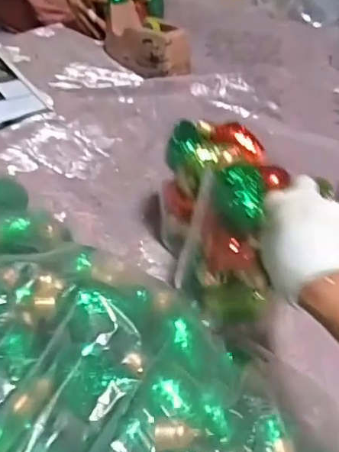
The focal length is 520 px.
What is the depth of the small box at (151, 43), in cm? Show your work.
Edge pixels: (106, 20), (191, 67)
Physical size: about 19.4 cm
Size in pixels = sqrt((191 - 106)^2 + (67 - 20)^2) = 97 px
Depth = focal length * physical size / size in pixels = 520 * 19.4 / 97 = 104.0 cm
